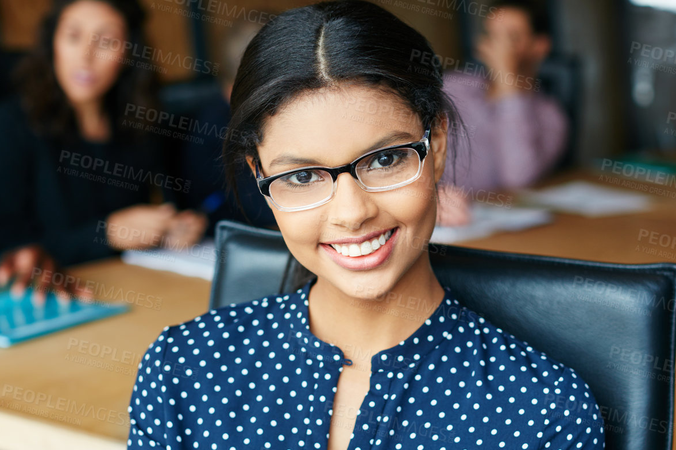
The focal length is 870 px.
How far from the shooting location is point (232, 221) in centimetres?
132

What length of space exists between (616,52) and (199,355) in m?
6.74

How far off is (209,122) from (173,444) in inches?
66.3

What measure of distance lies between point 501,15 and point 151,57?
1.28 metres

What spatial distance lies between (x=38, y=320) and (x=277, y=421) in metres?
0.77

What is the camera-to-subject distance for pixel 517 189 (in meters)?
2.88

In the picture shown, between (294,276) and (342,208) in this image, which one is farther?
(294,276)

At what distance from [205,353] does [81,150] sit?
1604mm

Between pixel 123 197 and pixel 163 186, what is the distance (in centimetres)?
16

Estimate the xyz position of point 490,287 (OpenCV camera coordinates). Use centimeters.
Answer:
(19, 8, 108)

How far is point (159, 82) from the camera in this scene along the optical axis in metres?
2.60

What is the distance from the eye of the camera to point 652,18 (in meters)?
6.90

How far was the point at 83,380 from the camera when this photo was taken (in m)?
1.35

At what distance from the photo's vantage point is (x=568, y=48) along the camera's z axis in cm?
673

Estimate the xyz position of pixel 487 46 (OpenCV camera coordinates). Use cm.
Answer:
(54, -64, 310)

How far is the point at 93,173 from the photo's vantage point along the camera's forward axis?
8.26ft

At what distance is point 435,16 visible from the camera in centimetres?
576

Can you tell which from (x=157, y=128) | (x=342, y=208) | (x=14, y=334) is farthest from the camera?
(x=157, y=128)

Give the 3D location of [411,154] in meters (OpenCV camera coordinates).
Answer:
(0.08, -0.08, 0.93)

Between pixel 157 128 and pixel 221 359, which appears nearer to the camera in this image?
pixel 221 359

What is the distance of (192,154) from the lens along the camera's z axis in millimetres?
2635

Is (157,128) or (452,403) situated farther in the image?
(157,128)

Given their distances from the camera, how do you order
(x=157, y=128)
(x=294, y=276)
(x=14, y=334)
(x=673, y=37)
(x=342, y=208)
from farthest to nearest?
(x=673, y=37) > (x=157, y=128) > (x=14, y=334) > (x=294, y=276) > (x=342, y=208)
